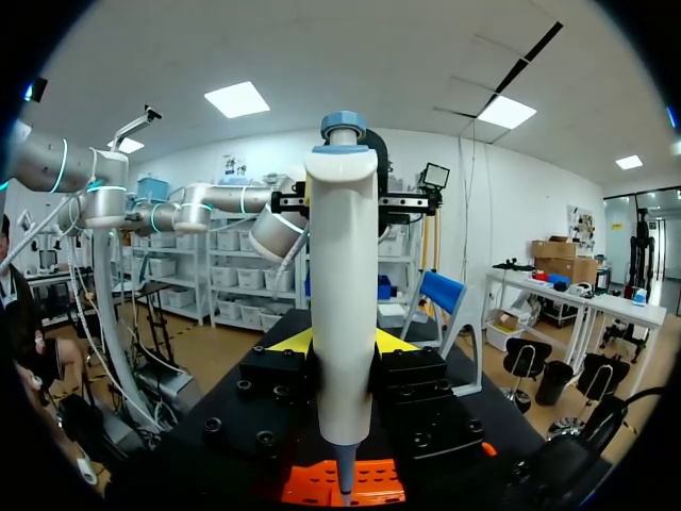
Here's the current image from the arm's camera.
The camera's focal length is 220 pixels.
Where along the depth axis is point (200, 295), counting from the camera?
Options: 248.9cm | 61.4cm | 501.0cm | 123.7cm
248.9cm
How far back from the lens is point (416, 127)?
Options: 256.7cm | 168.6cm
256.7cm
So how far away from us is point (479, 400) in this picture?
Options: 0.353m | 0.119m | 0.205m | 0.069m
0.353m
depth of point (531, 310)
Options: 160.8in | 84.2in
84.2in
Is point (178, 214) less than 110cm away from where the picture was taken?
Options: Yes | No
Yes
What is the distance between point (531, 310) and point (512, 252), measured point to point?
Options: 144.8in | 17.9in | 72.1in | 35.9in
35.9in
